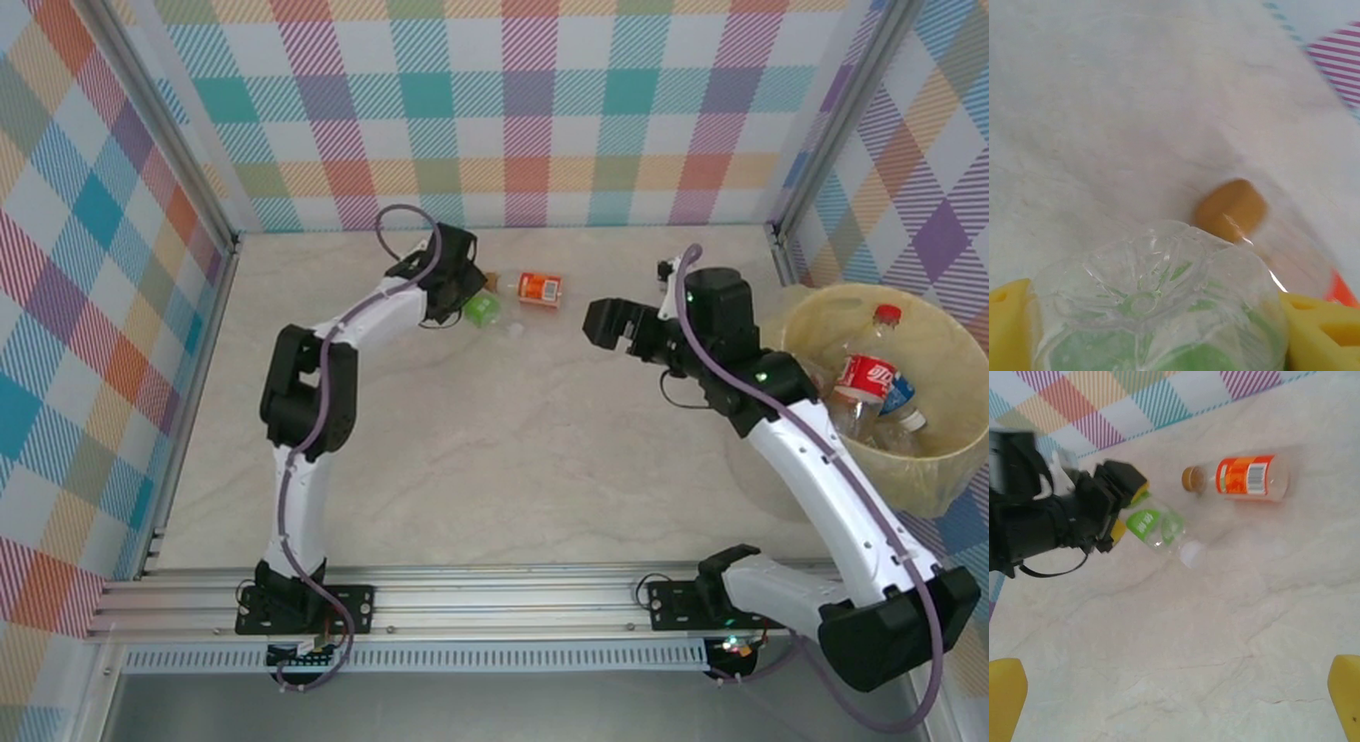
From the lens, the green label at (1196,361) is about 6.6 centimetres away.
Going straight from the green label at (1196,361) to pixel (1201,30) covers 20.2 centimetres.
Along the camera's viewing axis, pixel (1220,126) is 21.4 centimetres out.
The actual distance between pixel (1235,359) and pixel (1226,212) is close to 10.1 centimetres.
